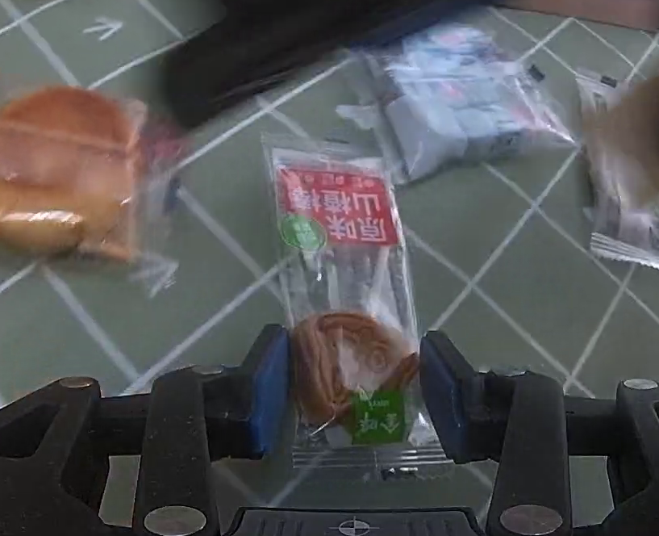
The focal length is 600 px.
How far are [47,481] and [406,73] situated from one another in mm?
201

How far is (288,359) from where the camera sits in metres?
0.14

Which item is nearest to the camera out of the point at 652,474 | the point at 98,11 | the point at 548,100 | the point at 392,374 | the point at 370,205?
the point at 652,474

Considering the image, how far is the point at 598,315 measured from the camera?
0.21m

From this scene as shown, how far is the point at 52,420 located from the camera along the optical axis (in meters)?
0.09

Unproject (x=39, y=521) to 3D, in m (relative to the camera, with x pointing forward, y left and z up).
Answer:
(0.060, 0.033, -0.030)

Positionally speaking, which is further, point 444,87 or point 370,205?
point 444,87

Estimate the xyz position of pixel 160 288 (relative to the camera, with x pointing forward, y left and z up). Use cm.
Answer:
(17.5, 5.0, -0.7)

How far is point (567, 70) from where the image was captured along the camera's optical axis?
281mm

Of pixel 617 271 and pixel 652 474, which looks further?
pixel 617 271

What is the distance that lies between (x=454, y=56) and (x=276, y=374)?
172 mm

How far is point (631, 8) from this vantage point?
0.31m

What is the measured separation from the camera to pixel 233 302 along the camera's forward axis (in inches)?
7.04

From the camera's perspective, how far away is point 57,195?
158mm

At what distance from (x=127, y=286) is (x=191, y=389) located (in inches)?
3.45

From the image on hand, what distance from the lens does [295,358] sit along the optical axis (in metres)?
0.14

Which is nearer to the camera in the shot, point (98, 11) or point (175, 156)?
point (175, 156)

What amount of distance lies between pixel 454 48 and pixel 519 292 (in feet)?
0.36

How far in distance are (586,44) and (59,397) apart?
31.6 centimetres

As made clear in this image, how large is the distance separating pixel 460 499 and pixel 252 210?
4.37 inches

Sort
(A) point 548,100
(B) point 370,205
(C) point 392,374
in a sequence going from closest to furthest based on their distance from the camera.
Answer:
(C) point 392,374 → (B) point 370,205 → (A) point 548,100

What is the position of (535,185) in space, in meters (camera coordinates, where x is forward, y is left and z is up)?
(0.235, -0.084, 0.033)

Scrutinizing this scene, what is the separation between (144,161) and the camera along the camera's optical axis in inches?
7.13
